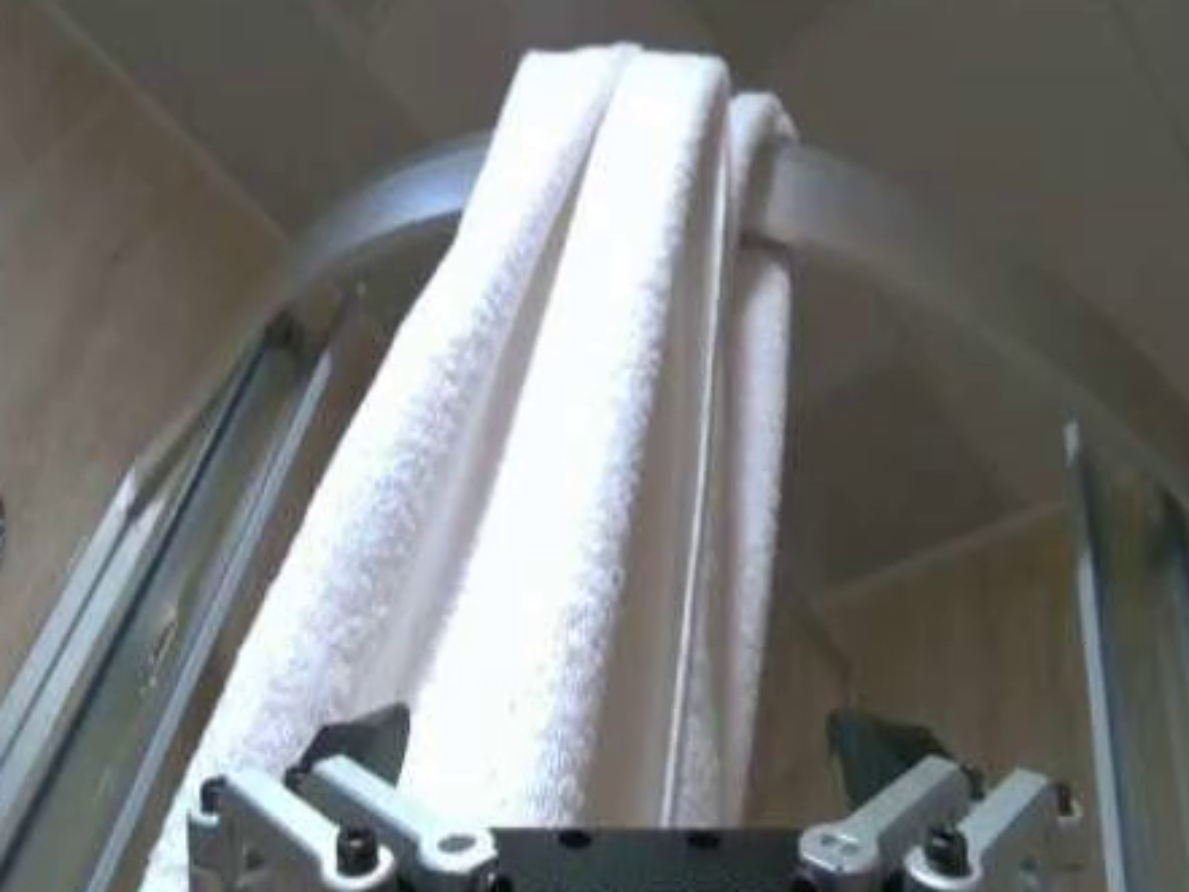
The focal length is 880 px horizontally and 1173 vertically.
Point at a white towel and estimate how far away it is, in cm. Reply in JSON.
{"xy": [492, 575], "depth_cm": 30.8}
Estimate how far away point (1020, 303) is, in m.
0.541
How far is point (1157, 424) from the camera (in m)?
0.567
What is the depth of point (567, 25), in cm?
91.0
